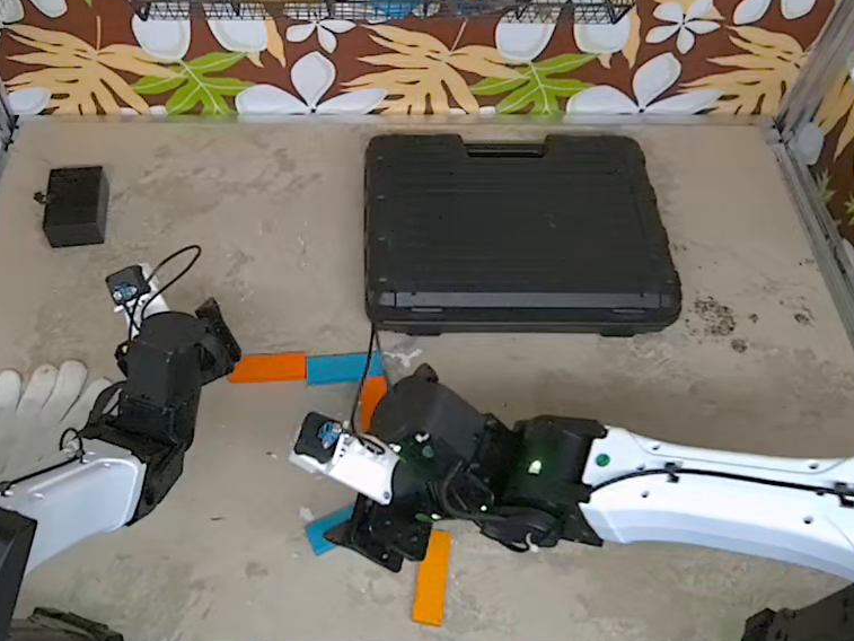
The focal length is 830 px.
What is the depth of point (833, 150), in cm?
118.8
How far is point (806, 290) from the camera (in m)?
1.05
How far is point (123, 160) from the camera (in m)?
1.19
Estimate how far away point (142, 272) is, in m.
0.82
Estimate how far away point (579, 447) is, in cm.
57.4
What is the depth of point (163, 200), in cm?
114.1
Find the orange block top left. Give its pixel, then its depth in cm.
(266, 367), 98.5 cm
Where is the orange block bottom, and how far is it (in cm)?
(429, 603), 81.3 cm
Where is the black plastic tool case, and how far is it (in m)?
(562, 233), 1.008 m
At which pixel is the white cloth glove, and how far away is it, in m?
(26, 420), 0.927 m
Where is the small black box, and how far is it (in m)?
(75, 200), 1.087 m
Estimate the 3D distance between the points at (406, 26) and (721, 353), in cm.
58.3
